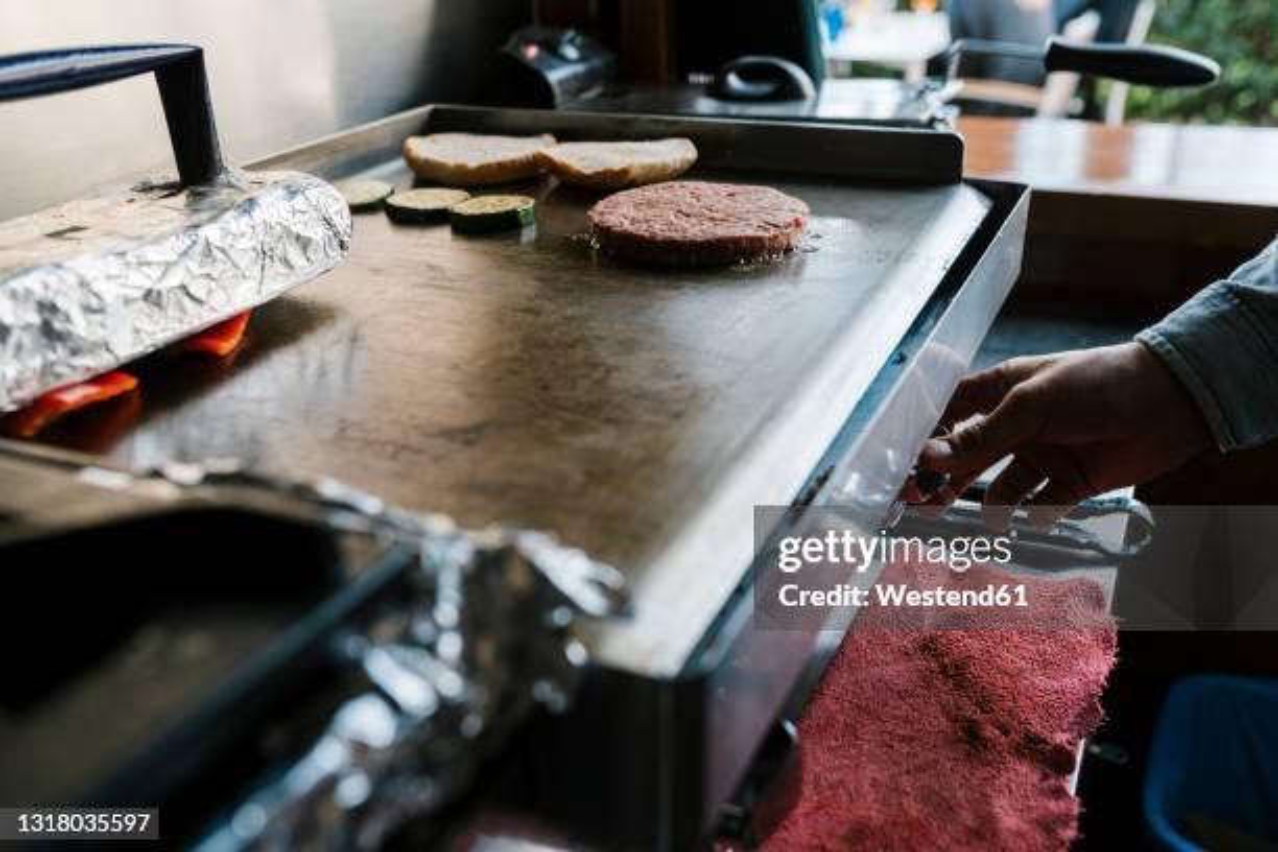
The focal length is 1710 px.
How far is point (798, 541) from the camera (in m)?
0.692
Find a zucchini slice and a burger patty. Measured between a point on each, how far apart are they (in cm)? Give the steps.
Zucchini slice: at (493, 214), depth ≈ 97.0 cm
Burger patty: at (698, 224), depth ≈ 93.2 cm
Difference in the image plane ≈ 11.5 cm
Depth difference = 97.0 − 93.2 = 3.8 cm
Straight-line distance = √(difference in the image plane² + depth difference²) = √(11.5² + 3.8²) = 12.1 cm
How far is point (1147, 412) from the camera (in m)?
0.884
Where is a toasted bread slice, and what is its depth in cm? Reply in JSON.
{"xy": [619, 161], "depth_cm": 104.2}
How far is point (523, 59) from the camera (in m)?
1.221
